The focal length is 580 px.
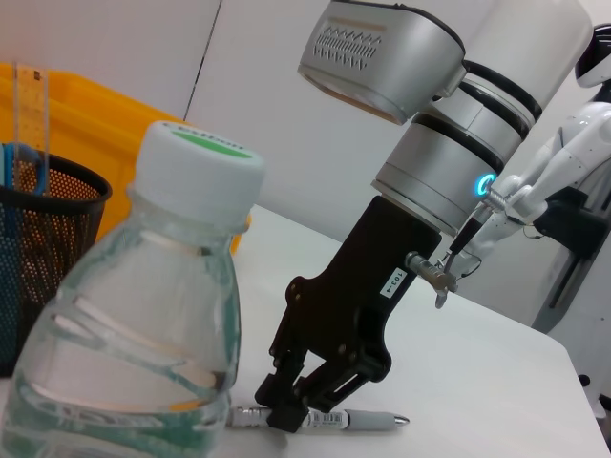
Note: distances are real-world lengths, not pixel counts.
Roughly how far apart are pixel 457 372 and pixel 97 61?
1.563 feet

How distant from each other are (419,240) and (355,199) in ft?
1.708

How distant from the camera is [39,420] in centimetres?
14.2

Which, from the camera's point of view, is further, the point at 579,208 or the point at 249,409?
the point at 579,208

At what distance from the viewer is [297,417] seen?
1.116 feet

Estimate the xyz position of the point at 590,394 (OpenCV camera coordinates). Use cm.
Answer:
(89.5, 50.3, 180.6)

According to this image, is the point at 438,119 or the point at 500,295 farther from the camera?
the point at 500,295

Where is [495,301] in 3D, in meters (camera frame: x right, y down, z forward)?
(0.680, 0.243, 2.032)

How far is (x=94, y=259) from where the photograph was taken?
0.151m

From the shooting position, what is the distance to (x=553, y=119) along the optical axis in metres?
2.132

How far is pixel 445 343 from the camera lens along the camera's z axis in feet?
1.929

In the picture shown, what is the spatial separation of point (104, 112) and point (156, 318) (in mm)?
434

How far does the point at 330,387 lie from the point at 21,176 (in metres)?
0.218

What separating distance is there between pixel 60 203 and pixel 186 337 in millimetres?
172

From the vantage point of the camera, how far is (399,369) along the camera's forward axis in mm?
494

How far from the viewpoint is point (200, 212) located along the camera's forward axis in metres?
0.143

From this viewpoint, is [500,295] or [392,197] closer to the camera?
[392,197]

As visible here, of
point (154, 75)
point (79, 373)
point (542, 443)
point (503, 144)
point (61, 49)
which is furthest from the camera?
point (154, 75)

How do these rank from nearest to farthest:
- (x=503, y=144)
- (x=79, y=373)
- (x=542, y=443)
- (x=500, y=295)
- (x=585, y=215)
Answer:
(x=79, y=373) < (x=503, y=144) < (x=542, y=443) < (x=585, y=215) < (x=500, y=295)

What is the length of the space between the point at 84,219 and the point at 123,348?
184 millimetres

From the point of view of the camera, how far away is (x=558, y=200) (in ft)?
5.756

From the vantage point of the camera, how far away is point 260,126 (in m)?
0.834

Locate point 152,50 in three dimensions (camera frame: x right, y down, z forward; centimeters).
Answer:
(-17.6, -21.7, 70.1)
